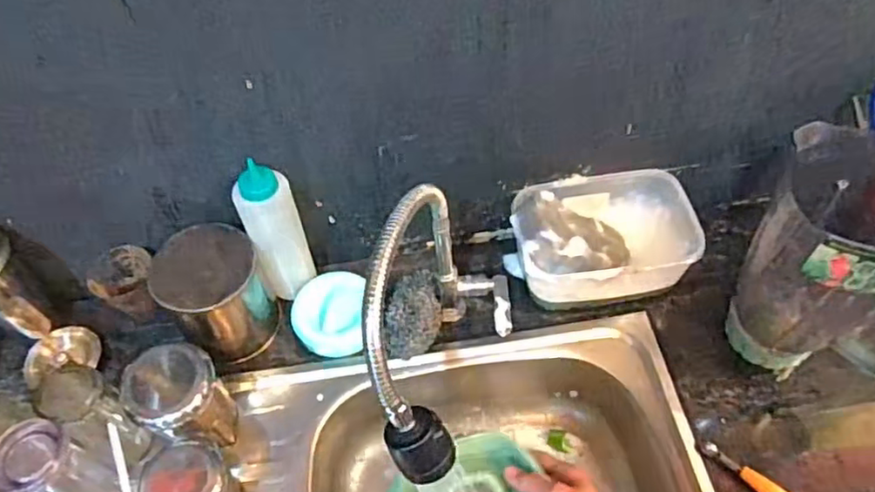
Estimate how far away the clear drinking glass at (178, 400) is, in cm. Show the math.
Edges: (119, 399), (234, 399)
Actual size: about 11.7 cm
Size in the image = 234 - 119 = 115 px
Focal length: about 640 px
Distance from the camera = focal length * actual size / size in the image = 640 * 11.7 / 115 = 65.1 cm
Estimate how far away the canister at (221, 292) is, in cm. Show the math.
Edges: (183, 228), (242, 361)
Actual size: about 16.5 cm
Size in the image = sqrt((242 - 183)^2 + (361 - 228)^2) = 145 px
Distance from the camera = focal length * actual size / size in the image = 640 * 16.5 / 145 = 72.8 cm
